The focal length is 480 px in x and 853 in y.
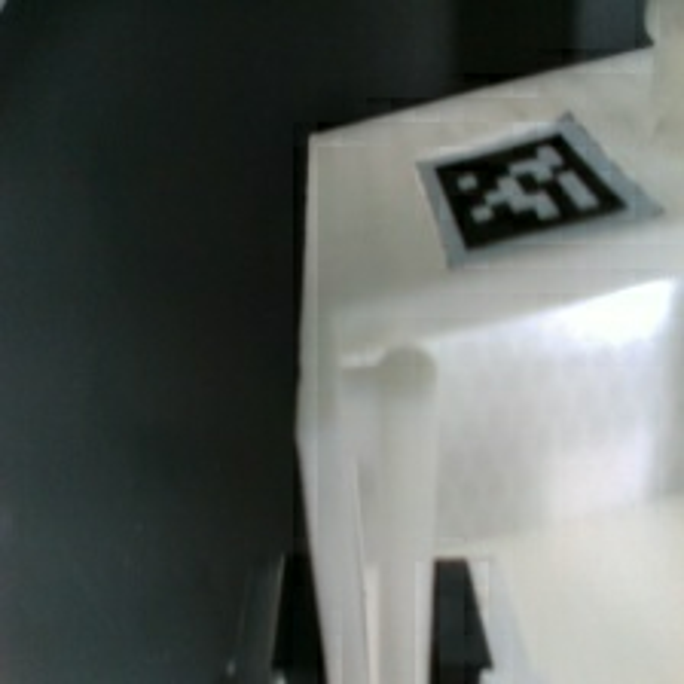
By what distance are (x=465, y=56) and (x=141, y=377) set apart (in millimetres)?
76

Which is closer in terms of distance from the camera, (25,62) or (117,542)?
(25,62)

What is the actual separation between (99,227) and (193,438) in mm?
32

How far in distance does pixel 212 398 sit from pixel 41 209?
0.126 ft

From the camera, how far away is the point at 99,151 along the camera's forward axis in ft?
0.297

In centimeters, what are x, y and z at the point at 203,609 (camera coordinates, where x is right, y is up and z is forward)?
(-3.6, -3.9, 12.2)

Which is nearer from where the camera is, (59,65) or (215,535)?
(59,65)

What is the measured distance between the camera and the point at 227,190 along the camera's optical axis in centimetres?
9.5

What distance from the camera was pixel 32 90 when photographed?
0.087 m

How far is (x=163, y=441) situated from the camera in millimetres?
108

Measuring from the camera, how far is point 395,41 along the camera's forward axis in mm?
90

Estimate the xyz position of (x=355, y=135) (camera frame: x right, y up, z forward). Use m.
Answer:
(0.002, 0.022, 0.092)

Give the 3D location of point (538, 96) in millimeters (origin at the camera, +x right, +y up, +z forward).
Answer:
(35, 25, 88)

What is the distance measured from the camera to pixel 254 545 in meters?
0.118

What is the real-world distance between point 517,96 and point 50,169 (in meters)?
0.088

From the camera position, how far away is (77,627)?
0.394 feet

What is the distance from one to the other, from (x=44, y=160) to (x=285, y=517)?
2.57 inches

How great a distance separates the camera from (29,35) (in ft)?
0.277

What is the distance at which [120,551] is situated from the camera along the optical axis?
11.5 cm

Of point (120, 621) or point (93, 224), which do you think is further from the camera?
point (120, 621)
